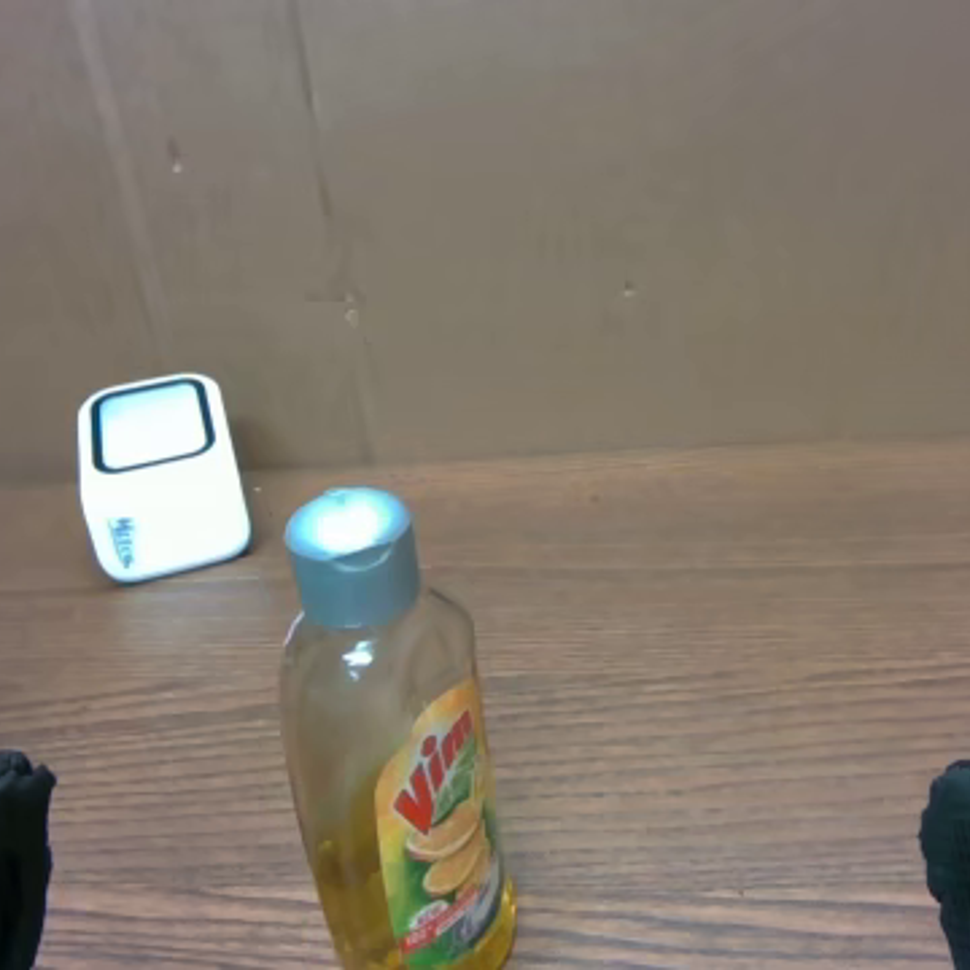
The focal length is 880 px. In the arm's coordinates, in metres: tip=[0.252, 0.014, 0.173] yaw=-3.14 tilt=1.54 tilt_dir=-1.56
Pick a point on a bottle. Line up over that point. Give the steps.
Bottle: at (389, 755)
Spot straight below the gripper: below the picture
Gap right in the picture ≈ -0.040 m
Gap up in the picture ≈ 0.097 m
Picture right, in the arm's axes = (cos(yaw), sin(yaw)) = (cos(-3.14), sin(-3.14)) = (-1.000, -0.002)
Picture up, in the arm's axes = (-sin(yaw), cos(yaw)) = (0.002, -1.000)
Move = gap right × picture right + gap up × picture up = -0.040 × (-1.000, -0.002) + 0.097 × (0.002, -1.000) = (0.040, -0.097) m
Target = tip + move = (0.252, 0.014) + (0.040, -0.097) = (0.292, -0.083) m
Length of the move = √(0.040² + (-0.097)²) = 0.105 m
Lined up to begin with (within 0.02 m)? 0.105 ≥ 0.02, so no
